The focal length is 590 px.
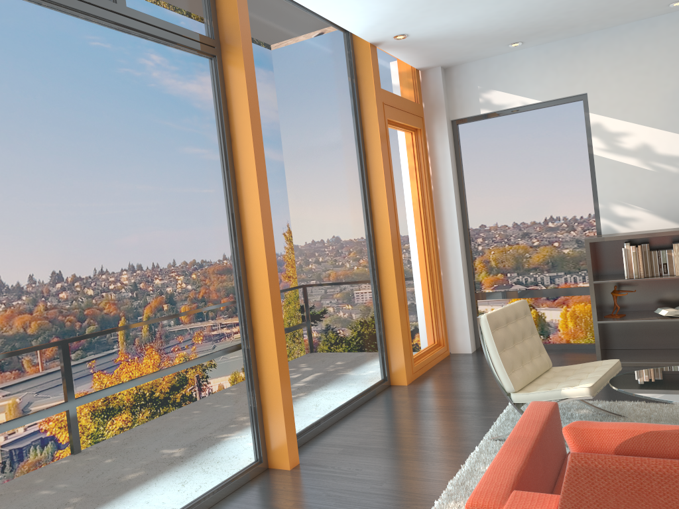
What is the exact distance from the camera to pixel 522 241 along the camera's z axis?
629cm

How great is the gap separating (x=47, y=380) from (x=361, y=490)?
1.75 meters

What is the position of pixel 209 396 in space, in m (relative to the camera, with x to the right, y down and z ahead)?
(-0.75, 0.85, 3.39)

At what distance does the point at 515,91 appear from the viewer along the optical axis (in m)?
6.15

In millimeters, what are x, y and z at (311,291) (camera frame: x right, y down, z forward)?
(-214, 323, 4456)

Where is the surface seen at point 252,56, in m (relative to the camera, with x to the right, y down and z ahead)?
(-0.55, -1.22, 3.72)

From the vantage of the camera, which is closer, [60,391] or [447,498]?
[60,391]

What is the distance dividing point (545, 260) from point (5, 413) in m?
5.23

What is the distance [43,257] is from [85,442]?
2.81ft

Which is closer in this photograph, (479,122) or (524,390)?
(524,390)

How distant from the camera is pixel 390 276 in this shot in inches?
212

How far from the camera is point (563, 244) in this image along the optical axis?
6100 millimetres

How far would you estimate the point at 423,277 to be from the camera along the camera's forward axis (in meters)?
6.28

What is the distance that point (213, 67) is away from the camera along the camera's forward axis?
3.66 metres

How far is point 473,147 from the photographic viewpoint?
255 inches

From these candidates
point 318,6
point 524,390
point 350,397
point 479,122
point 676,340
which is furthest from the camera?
point 479,122

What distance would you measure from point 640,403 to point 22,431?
379 cm

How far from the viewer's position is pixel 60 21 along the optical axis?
2740 millimetres

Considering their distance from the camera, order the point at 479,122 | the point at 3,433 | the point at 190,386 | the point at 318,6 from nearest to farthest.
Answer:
the point at 3,433, the point at 190,386, the point at 318,6, the point at 479,122

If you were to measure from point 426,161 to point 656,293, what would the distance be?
260 cm

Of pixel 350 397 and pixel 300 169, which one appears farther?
pixel 350 397

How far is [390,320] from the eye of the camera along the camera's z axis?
5428mm

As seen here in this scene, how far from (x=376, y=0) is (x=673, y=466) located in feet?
12.7
